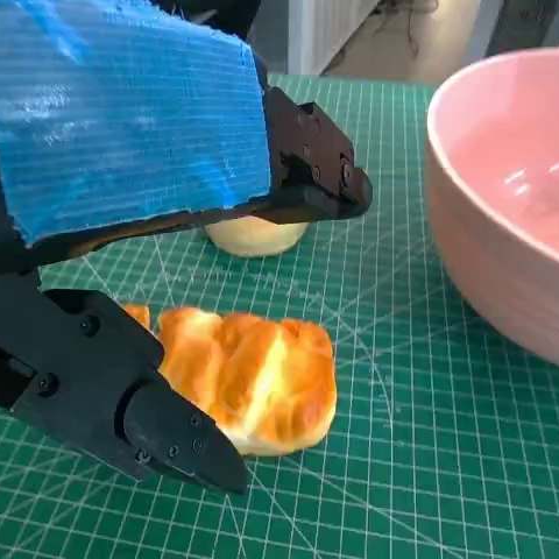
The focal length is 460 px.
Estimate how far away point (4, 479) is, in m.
0.19
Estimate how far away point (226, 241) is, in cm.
26.9
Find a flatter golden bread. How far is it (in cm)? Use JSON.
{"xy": [252, 374], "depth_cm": 17.1}
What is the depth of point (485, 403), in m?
0.22
